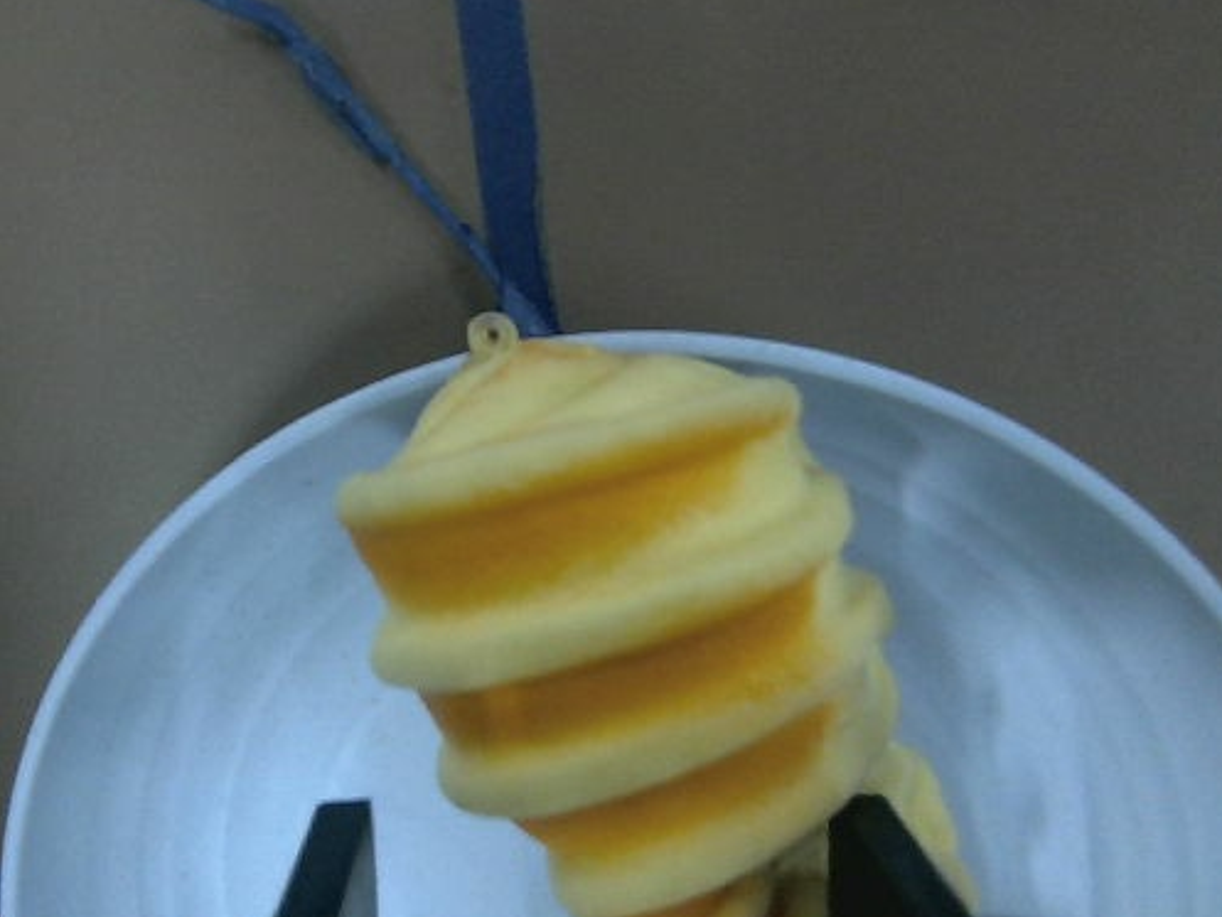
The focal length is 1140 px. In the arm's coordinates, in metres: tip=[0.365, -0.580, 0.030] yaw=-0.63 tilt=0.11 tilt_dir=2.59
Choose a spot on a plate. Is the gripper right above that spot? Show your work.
Plate: pixel (1095, 701)
Going straight down, the gripper lands at: (598, 854)
Gap right in the picture ≈ 0.074 m
Gap up in the picture ≈ 0.016 m
Picture right, in the arm's axes = (cos(yaw), sin(yaw)) = (cos(-0.63), sin(-0.63)) = (0.808, -0.589)
Picture up, in the arm's axes = (-sin(yaw), cos(yaw)) = (0.589, 0.808)
Move = gap right · picture right + gap up · picture up = 0.074 · (0.808, -0.589) + 0.016 · (0.589, 0.808) = (0.069, -0.031) m
New position = tip + move = (0.365, -0.580) + (0.069, -0.031) = (0.434, -0.611) m
Length of the move = √(0.069² + (-0.031)²) = 0.076 m
Lined up (within 0.02 m)? 0.076 ≥ 0.02, so no
